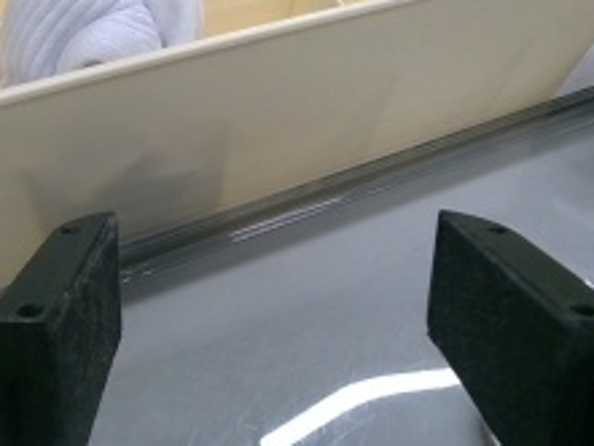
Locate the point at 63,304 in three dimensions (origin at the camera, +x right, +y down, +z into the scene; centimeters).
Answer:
(-2.9, 1.0, 6.9)

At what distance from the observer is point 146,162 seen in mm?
156

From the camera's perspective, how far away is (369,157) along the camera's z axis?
217 mm

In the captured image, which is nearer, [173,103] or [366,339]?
[173,103]

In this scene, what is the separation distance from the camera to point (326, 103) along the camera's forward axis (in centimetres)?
17.6

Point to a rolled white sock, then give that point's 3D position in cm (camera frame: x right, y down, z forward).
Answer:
[95, 1], at (-5.7, -6.3, 15.9)

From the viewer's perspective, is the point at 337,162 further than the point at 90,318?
Yes

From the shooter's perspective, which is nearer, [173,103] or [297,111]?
[173,103]

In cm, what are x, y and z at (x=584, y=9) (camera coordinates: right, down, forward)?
(9.5, -7.2, 20.9)

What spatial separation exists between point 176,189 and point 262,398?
66mm

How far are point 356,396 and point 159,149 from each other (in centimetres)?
8.9

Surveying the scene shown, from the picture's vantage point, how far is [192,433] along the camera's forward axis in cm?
15.6

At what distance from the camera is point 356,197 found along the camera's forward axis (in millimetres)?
214

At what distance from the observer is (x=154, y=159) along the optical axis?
0.157m

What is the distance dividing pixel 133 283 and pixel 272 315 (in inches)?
1.77

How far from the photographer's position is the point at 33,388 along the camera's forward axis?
2.57 inches

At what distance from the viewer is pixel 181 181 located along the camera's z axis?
6.72 inches

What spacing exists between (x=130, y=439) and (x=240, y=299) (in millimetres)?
53
